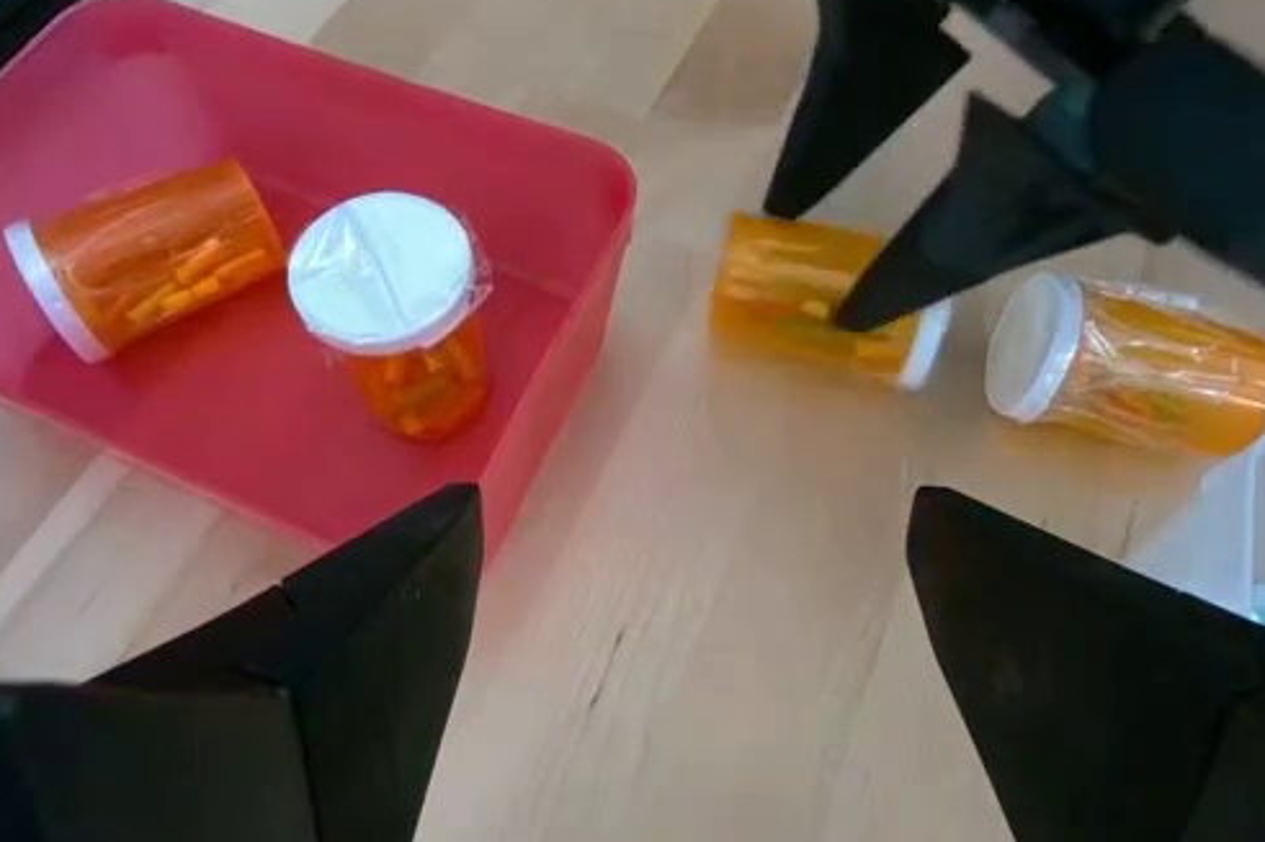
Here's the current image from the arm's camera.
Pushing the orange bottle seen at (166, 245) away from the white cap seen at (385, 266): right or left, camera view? left
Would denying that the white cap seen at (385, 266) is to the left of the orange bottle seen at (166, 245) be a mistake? no
